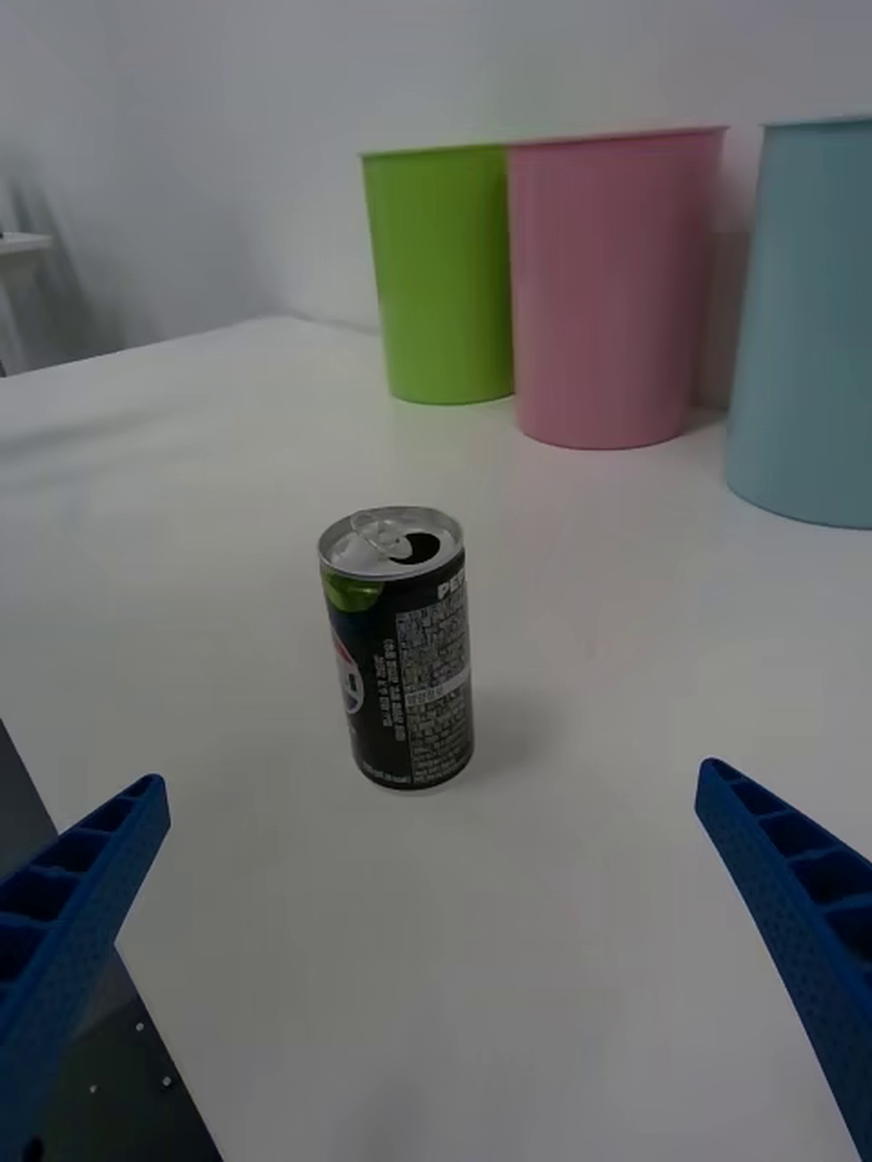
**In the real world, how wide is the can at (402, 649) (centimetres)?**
About 5.1 centimetres.

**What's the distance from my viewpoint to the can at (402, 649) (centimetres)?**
24.9 centimetres from the camera.

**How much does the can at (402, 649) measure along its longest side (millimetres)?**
113 millimetres end to end.

